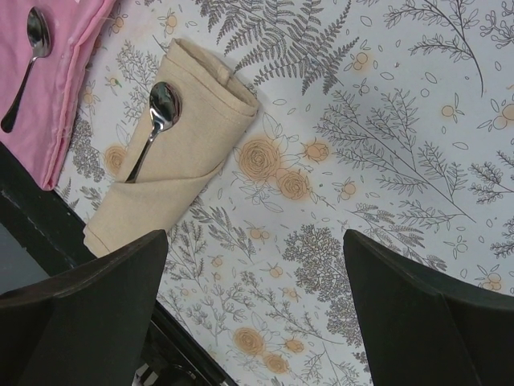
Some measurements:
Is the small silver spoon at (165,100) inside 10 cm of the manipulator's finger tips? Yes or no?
No

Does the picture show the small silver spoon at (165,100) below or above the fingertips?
Above

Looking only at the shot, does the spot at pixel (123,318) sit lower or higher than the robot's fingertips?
Lower

